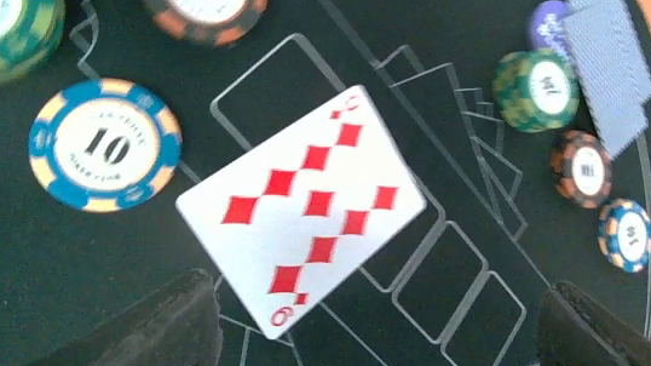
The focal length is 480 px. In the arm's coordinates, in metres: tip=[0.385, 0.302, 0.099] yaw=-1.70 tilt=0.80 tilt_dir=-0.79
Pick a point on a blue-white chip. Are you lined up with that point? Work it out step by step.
Blue-white chip: pixel (104, 139)
Where the gripper would land if it went straight down: (253, 262)
Offset right in the picture: about -0.049 m
Offset up in the picture: about 0.039 m
Picture right, in the arm's axes = (cos(yaw), sin(yaw)) = (cos(-1.70), sin(-1.70)) = (-0.129, -0.992)
Picture up, in the arm's axes = (-sin(yaw), cos(yaw)) = (0.992, -0.129)
Move = offset right * picture right + offset up * picture up = -0.049 * (-0.129, -0.992) + 0.039 * (0.992, -0.129) = (0.045, 0.044) m
Target = tip + move = (0.385, 0.302) + (0.045, 0.044) = (0.430, 0.346) m
Length of the move = sqrt(0.045^2 + 0.044^2) = 0.063 m
Lined up (within 0.02 m)? 0.063 >= 0.02, so no
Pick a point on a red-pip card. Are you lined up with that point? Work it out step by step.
Red-pip card: pixel (295, 215)
Where the gripper would land if it went straight down: (253, 262)
Offset right in the picture: about 0.016 m
Offset up in the picture: about 0.016 m
Picture right, in the arm's axes = (cos(yaw), sin(yaw)) = (cos(-1.70), sin(-1.70)) = (-0.129, -0.992)
Picture up, in the arm's axes = (-sin(yaw), cos(yaw)) = (0.992, -0.129)
Move = offset right * picture right + offset up * picture up = 0.016 * (-0.129, -0.992) + 0.016 * (0.992, -0.129) = (0.014, -0.018) m
Target = tip + move = (0.385, 0.302) + (0.014, -0.018) = (0.399, 0.284) m
Length of the move = sqrt(0.014^2 + (-0.018)^2) = 0.023 m
Lined up (within 0.02 m)? 0.023 >= 0.02, so no
